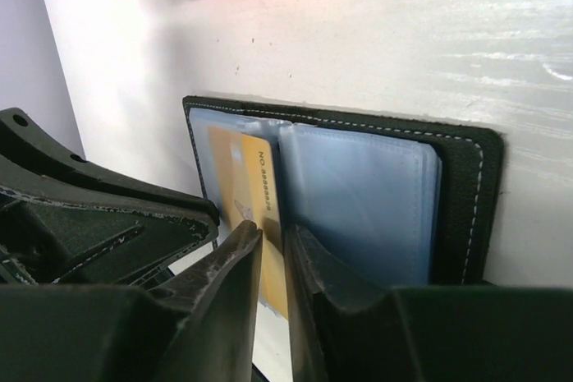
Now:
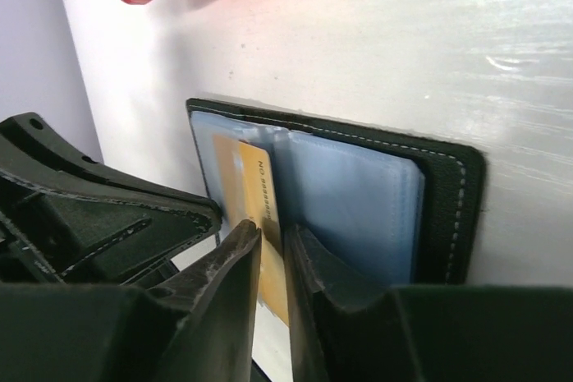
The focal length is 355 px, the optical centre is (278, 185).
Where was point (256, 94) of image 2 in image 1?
[265, 92]
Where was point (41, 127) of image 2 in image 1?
[26, 124]
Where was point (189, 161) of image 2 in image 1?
[183, 158]
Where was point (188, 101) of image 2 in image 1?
[185, 98]
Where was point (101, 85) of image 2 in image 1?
[82, 73]
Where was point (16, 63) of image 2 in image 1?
out of view
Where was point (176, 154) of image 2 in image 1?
[169, 150]
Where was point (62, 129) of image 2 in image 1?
[39, 119]
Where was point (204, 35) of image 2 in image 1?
[206, 26]
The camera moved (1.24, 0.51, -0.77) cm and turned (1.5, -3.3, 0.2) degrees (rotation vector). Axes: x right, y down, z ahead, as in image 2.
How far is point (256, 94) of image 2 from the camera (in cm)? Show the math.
Same point in image 1: (265, 92)
Lens distortion: small
Corrected for the turn = (265, 92) rotated by (-1.5, 3.3, -0.2) degrees = (285, 102)
Shift in x = 285 - 256 = 29 px
Pixels from centre = 285 - 278 = 7 px
Depth = (focal length * move right - pixels from centre * move ahead) / shift = (355 * 1.24 - 7 * (-0.77)) / 29 = (440.2 - (-5.39)) / 29 = 445.59 / 29 = 15.4 cm
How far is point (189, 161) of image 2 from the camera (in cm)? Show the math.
Same point in image 1: (183, 158)
Lens distortion: small
Corrected for the turn = (183, 158) rotated by (-1.5, 3.3, -0.2) degrees = (205, 168)
Shift in x = 205 - 189 = 16 px
Pixels from centre = 205 - 278 = -73 px
Depth = (focal length * move right - pixels from centre * move ahead) / shift = (355 * 1.24 - (-73) * (-0.77)) / 16 = (440.2 - 56.21) / 16 = 383.99 / 16 = 24.0 cm
